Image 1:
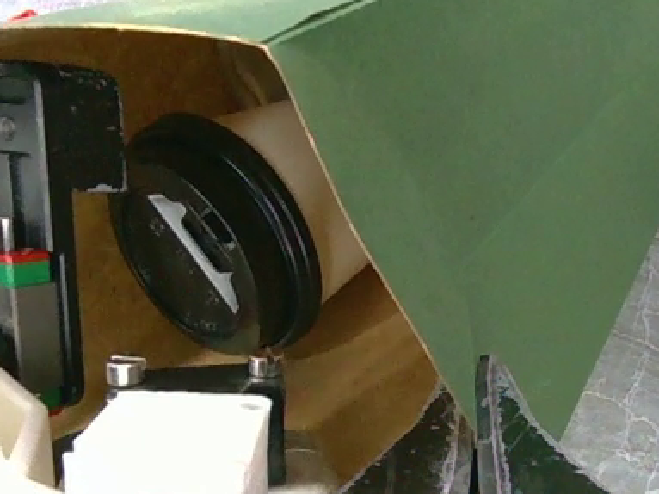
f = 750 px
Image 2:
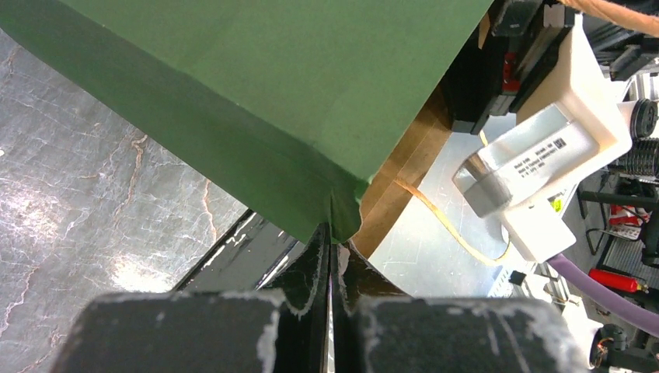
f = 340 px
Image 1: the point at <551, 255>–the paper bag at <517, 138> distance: 3.2 cm.
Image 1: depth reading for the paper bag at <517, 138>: 15.9 cm.
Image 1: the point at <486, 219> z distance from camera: 14.7 cm.
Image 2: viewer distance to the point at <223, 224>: 32.5 cm.
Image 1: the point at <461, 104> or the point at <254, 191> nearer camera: The point at <461, 104>.
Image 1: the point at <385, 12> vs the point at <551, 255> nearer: The point at <385, 12>.
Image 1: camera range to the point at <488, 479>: 8.5 cm.
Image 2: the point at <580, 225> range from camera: 316.6 cm.
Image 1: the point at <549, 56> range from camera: 17.2 cm.
